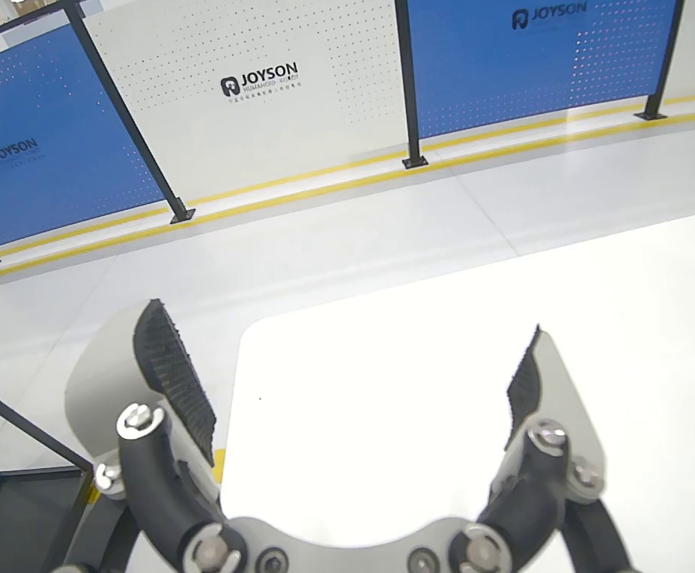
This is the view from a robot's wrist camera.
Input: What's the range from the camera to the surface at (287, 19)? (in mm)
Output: around 1699 mm
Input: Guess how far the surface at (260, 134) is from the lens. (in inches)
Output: around 79.2 in
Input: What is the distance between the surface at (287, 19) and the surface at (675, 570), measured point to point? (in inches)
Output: around 83.4 in
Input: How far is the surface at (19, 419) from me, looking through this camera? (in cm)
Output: around 80.3 cm
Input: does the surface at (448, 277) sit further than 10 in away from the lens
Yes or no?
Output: yes
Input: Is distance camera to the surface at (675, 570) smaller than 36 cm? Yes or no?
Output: yes
